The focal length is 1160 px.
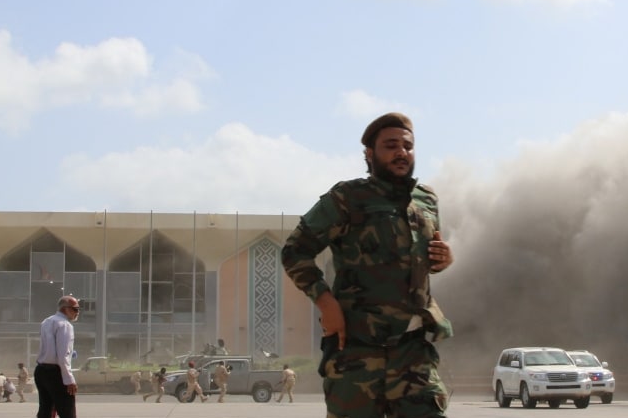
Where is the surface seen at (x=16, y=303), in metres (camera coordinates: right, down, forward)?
(-13.40, 4.28, 53.70)

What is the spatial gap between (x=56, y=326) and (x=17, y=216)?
45.0 metres

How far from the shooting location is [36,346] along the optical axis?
173 feet

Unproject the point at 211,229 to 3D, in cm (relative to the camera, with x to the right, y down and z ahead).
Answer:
(-466, 94, 5354)

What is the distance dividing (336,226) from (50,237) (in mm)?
51604

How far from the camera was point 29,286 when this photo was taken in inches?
2120

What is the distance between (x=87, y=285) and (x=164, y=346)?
177 inches

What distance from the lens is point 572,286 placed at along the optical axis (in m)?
45.2

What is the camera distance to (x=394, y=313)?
3979 mm

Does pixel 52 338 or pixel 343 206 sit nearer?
pixel 343 206

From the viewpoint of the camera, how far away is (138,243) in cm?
5374

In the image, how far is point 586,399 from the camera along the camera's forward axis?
22949 millimetres

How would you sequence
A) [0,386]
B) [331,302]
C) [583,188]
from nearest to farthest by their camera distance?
[331,302], [0,386], [583,188]

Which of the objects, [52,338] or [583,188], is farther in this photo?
[583,188]

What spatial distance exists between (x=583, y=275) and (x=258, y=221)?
53.3 feet

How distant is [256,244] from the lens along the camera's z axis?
54.0 meters

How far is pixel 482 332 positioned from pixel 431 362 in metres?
43.5

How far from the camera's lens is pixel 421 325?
3985 millimetres

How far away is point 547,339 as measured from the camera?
45.6 meters

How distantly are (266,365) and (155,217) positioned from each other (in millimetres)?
13781

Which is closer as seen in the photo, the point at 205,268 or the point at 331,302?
the point at 331,302

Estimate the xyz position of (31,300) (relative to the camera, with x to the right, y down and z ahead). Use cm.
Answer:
(-1274, 415, 5370)

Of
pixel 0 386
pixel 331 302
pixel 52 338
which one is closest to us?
pixel 331 302
